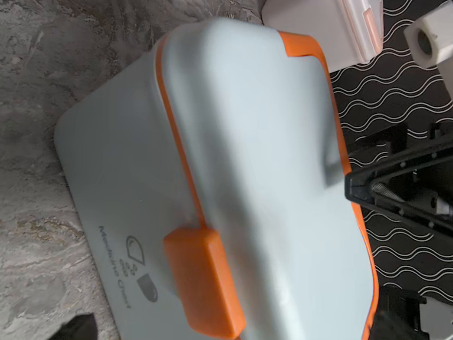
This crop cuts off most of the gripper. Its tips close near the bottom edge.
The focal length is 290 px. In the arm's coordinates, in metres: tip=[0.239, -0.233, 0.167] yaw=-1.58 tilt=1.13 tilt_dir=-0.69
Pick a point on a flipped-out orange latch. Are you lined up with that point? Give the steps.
Flipped-out orange latch: at (195, 252)
Spot straight below the gripper: (41, 301)
Gap right in the picture ≈ 0.015 m
Gap up in the picture ≈ 0.025 m
Picture right, in the arm's axes = (cos(yaw), sin(yaw)) = (cos(-1.58), sin(-1.58)) = (-0.009, -1.000)
Picture up, in the arm's axes = (-sin(yaw), cos(yaw)) = (1.000, -0.009)
Move = gap right × picture right + gap up × picture up = 0.015 × (-0.009, -1.000) + 0.025 × (1.000, -0.009) = (0.025, -0.015) m
Goal = tip + move = (0.239, -0.233) + (0.025, -0.015) = (0.264, -0.248) m
Length of the move = √(0.025² + (-0.015)²) = 0.029 m
Lined up (within 0.02 m)? 0.029 ≥ 0.02, so no
